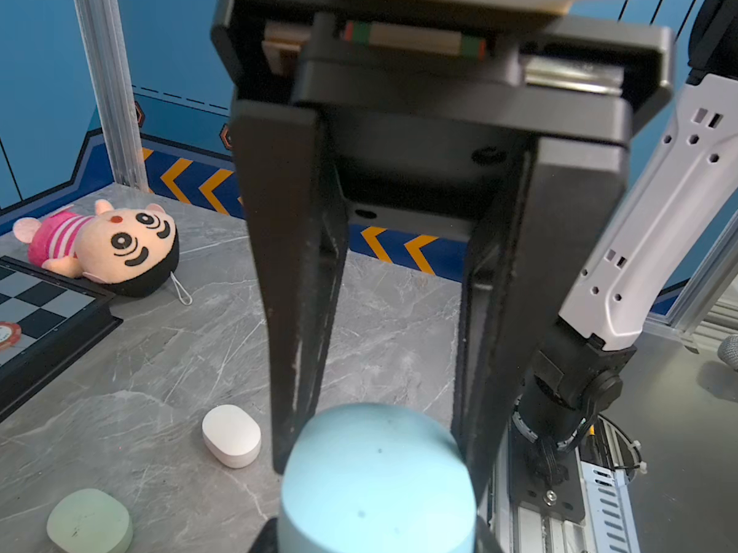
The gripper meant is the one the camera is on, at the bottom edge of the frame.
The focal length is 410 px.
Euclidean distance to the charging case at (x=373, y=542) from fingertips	1in
